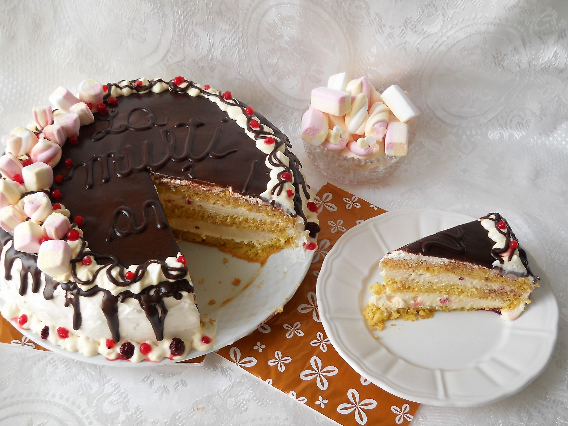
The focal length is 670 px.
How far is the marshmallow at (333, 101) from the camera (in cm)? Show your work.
Edge pixels: (311, 97), (351, 106)
True span ≈ 3.9 cm
Apparent span = √((351 - 311)² + (106 - 97)²) = 41 px
Distance = focal length · true span / apparent span = 670 · 3.9 / 41 = 63.7 cm
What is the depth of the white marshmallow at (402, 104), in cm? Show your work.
Edge pixels: (387, 88), (412, 119)
True span ≈ 4.2 cm
Apparent span = √((412 - 387)² + (119 - 88)²) = 40 px
Distance = focal length · true span / apparent span = 670 · 4.2 / 40 = 70.3 cm
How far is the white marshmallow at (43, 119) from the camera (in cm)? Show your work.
Edge pixels: (41, 106), (41, 129)
True span ≈ 2.3 cm
Apparent span = 129 - 106 = 23 px
Distance = focal length · true span / apparent span = 670 · 2.3 / 23 = 67.0 cm
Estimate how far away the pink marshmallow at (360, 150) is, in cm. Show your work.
Edge pixels: (347, 145), (372, 150)
True span ≈ 2.6 cm
Apparent span = √((372 - 347)² + (150 - 145)²) = 25 px
Distance = focal length · true span / apparent span = 670 · 2.6 / 25 = 69.7 cm
